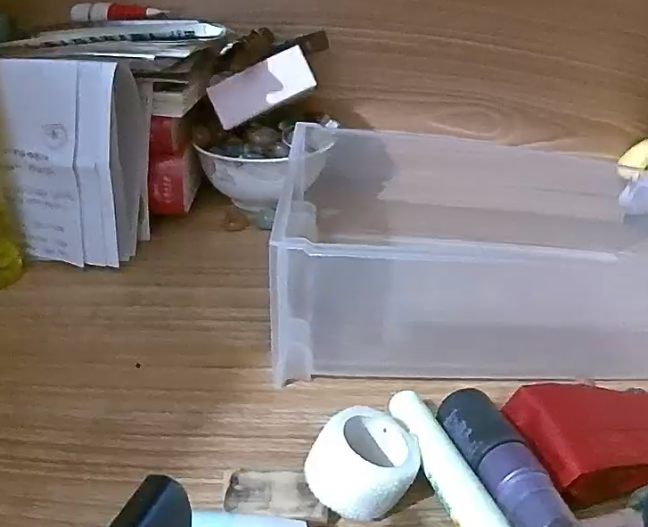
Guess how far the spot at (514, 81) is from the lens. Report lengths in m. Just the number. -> 0.438
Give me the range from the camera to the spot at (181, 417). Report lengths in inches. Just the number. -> 9.3
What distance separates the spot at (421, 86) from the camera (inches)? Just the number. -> 17.4
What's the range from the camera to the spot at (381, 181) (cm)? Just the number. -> 36.5
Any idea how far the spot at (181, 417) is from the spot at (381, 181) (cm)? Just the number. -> 20.6
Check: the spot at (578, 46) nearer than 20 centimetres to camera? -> No.
